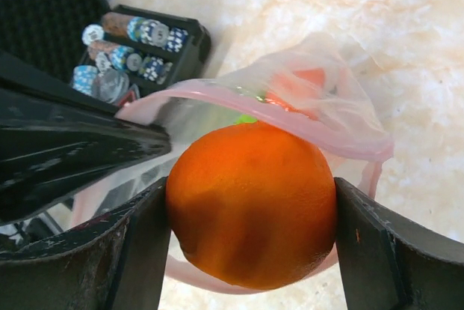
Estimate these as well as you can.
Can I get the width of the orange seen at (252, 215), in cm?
6.3
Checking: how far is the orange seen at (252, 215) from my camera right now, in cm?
11.0
